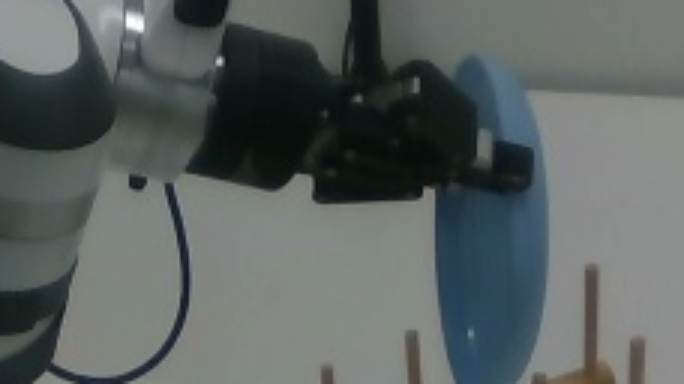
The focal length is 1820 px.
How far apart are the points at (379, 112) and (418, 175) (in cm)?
6.3
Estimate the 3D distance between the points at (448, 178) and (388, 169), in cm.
3.3
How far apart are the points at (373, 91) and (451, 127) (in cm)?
4.1
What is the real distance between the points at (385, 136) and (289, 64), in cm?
6.1
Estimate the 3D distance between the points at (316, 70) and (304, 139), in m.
0.034
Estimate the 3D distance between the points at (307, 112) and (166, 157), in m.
0.071
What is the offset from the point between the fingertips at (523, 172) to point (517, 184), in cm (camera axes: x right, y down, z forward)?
-0.6, 0.8, -1.1
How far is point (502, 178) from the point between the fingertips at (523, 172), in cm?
2.1
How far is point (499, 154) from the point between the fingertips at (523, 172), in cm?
2.7
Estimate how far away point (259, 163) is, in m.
0.877
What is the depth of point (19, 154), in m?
0.748
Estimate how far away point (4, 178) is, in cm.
75.4
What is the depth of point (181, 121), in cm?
85.0
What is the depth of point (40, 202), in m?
0.767
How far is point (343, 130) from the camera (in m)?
0.885
